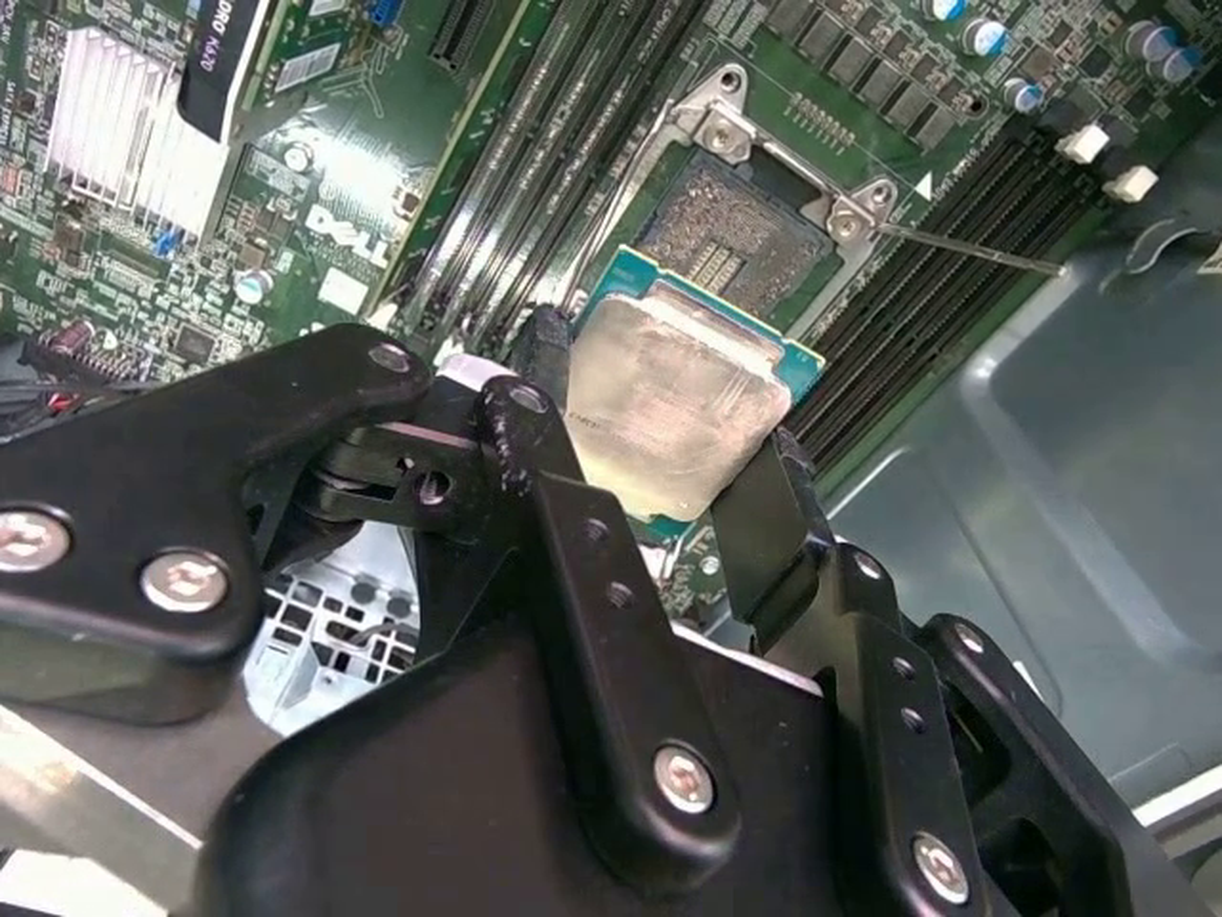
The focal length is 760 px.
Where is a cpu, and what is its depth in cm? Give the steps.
Location: (678, 409)
Edges: (571, 352), (754, 456)
Size in pixels = √((754 - 571)² + (456 - 352)²) = 210 px
Actual size ≈ 4.2 cm
Depth = focal length · actual size / size in pixels = 760 · 4.2 / 210 = 15.2 cm
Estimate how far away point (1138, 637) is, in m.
0.165
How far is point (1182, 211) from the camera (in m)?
0.206
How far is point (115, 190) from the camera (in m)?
0.217
